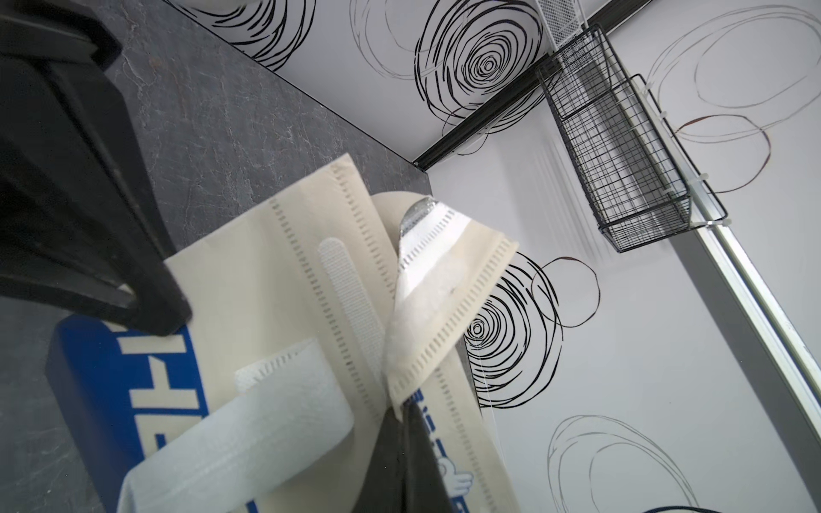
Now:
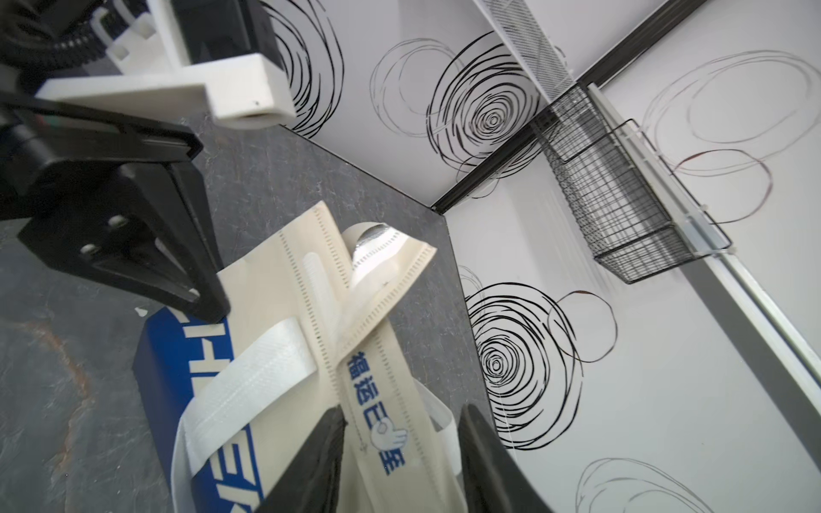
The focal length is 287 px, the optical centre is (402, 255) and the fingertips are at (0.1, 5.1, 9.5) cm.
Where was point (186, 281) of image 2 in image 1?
[112, 275]
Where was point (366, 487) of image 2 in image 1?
out of view
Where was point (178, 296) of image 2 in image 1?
[100, 300]
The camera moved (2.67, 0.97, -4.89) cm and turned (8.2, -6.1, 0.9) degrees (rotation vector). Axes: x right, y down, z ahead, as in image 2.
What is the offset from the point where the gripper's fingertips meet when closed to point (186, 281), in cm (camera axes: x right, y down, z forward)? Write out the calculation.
Match in image 1: (112, 275)
Lens distortion: small
With the camera's turn undone = (112, 275) rotated by (-8.2, 6.1, -0.9) degrees = (164, 317)
Disparity in y = 317 - 281 = 36 px
Pixels from centre = 317 - 255 = 62 px
Depth = (focal length * move down - pixels from centre * move ahead) / disparity = (287 * 0.97 - 62 * (-4.89)) / 36 = (278.39 - (-303.18)) / 36 = 581.57 / 36 = 16.2 cm
Right of the camera = (x - centre x) * depth / focal length = (186 - 402) * 16.2 / 287 = -12.2 cm
Down from the camera = (y - centre y) * depth / focal length = (281 - 255) * 16.2 / 287 = 1.5 cm
Offset = (right, down, depth) - fingertips = (-12.2, 1.5, 16.2) - (0.1, 5.1, 9.5) = (-12.3, -3.6, 6.7) cm
Would closing now pinch that exact spot? no
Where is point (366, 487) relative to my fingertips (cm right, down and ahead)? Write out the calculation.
Match in image 1: out of view, so can't triangulate
Estimated depth: about 12.2 cm
Right of the camera: about -1.5 cm
Down from the camera: about 9.2 cm
Offset = (right, down, depth) - fingertips = (-1.5, 9.2, 12.2) - (0.1, 5.1, 9.5) = (-1.6, 4.1, 2.7) cm
Would closing now pinch that exact spot? no
